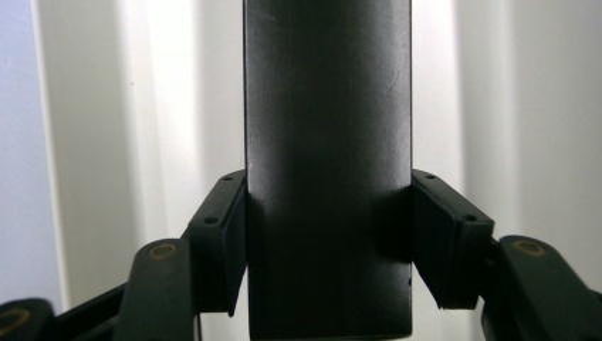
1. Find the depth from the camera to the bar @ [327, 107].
Close to 8cm.
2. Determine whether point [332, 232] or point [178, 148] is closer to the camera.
Point [332, 232] sits closer.
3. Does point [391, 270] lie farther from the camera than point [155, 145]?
No
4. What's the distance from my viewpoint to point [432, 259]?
Estimated at 7cm.
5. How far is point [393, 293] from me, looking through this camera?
I'd estimate 8cm.
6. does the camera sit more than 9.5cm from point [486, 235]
No
